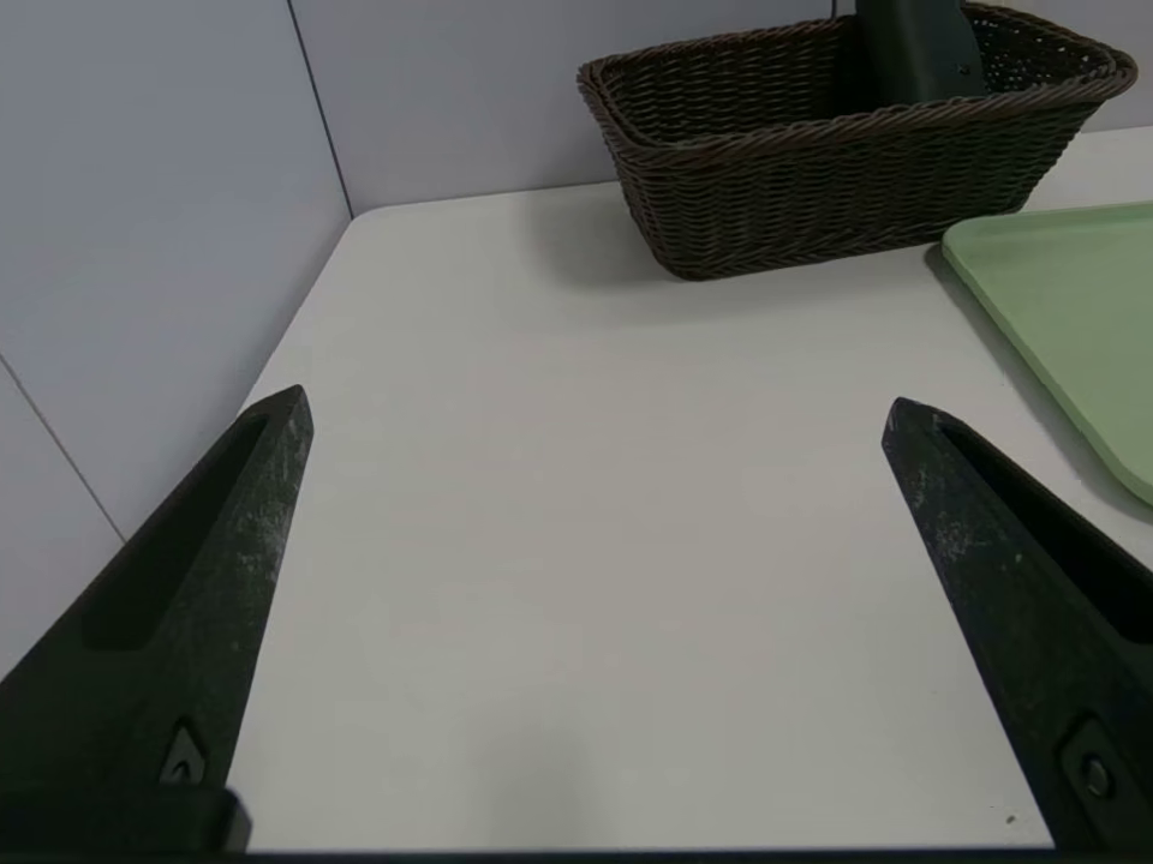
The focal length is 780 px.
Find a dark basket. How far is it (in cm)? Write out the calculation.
Location: (780, 178)
Endpoints: (618, 172), (1122, 92)
Apparent span = sqrt((1122 - 618)^2 + (172 - 92)^2) = 510 px
Real span: about 27.1 cm
Depth = focal length * real span / apparent span = 780 * 27.1 / 510 = 41.4 cm
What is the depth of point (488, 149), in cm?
64.3
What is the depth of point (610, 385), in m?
0.42
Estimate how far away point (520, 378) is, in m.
0.44
